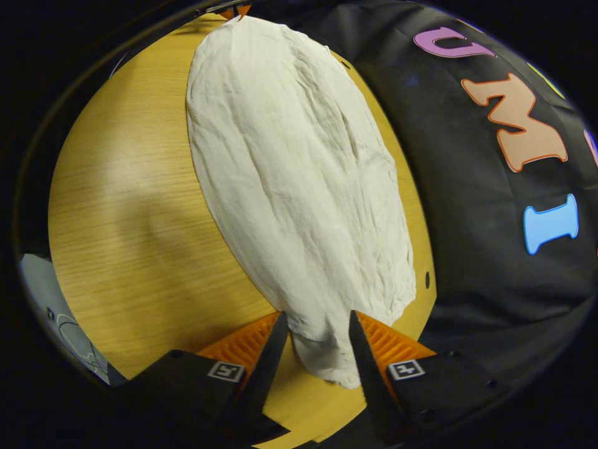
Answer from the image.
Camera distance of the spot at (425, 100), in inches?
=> Its depth is about 17 inches.
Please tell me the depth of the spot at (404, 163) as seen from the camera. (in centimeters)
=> Maybe 53 centimeters.
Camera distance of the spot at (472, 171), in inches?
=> Close to 16 inches.
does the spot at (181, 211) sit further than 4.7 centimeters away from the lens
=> Yes
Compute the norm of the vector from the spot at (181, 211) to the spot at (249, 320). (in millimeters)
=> approx 98 millimeters
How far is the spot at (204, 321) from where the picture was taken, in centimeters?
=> Approximately 11 centimeters.
